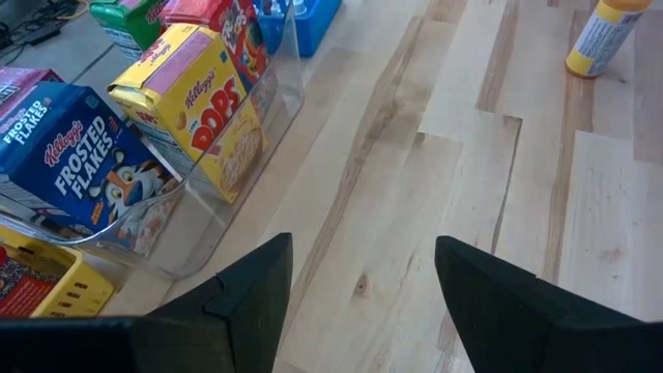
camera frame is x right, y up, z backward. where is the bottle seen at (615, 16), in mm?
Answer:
(233, 144, -276)
